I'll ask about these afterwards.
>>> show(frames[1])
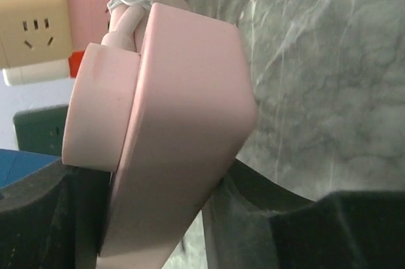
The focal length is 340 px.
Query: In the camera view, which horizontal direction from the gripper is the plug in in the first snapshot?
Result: left
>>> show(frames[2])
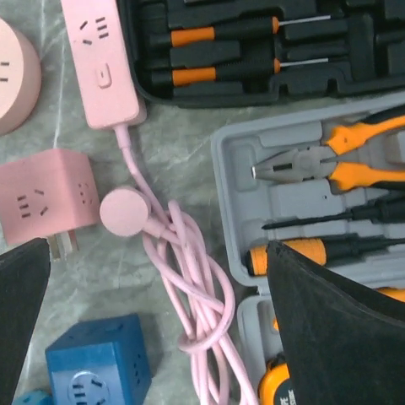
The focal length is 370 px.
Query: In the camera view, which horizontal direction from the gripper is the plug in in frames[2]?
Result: left
